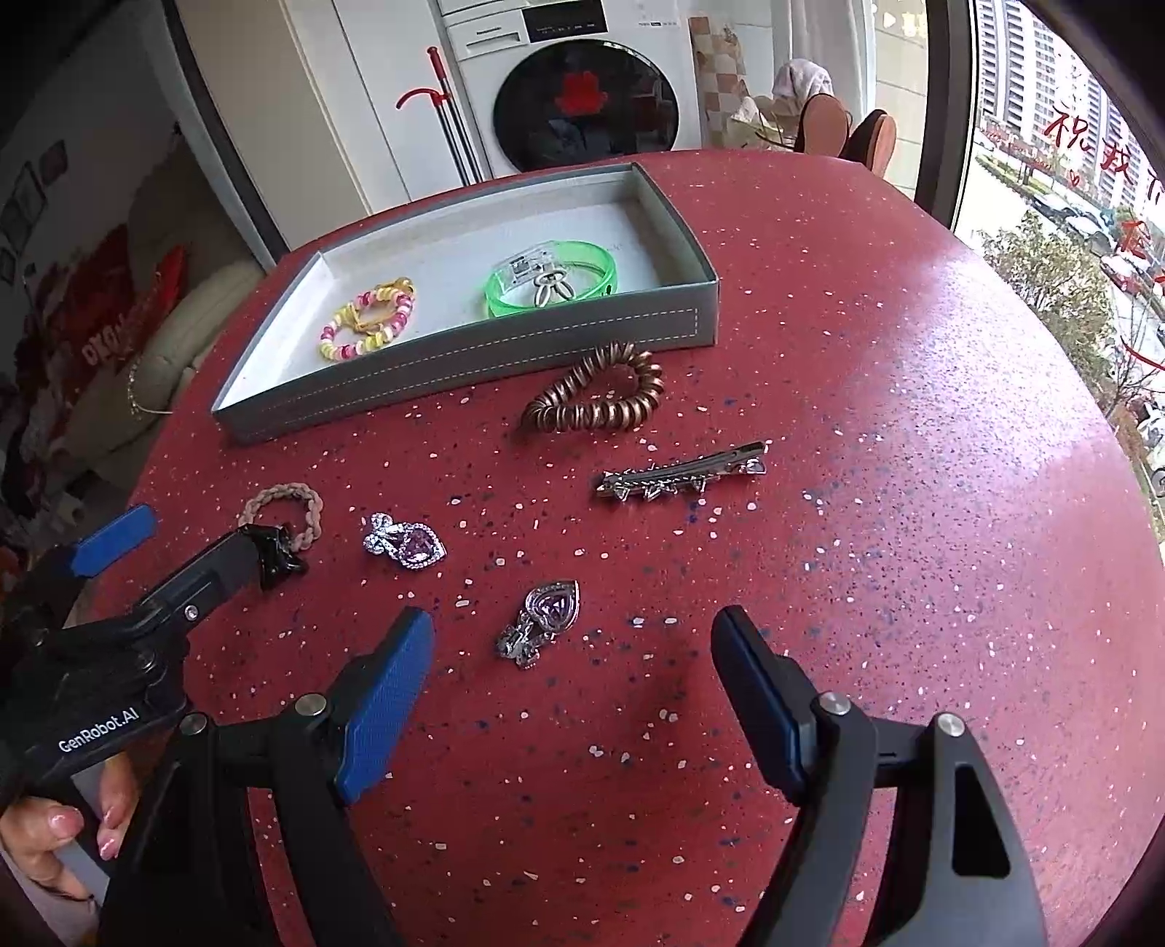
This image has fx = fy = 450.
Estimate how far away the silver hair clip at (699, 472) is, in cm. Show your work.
Real span ≈ 6.3 cm
Edge pixels: (597, 494), (762, 460)
Span in pixels = √((762 - 597)² + (494 - 460)²) = 168 px
Distance = focal length × real span / span in pixels = 450 × 6.3 / 168 = 16.9 cm
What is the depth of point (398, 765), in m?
0.127
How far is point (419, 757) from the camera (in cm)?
12.8
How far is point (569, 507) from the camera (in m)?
0.170
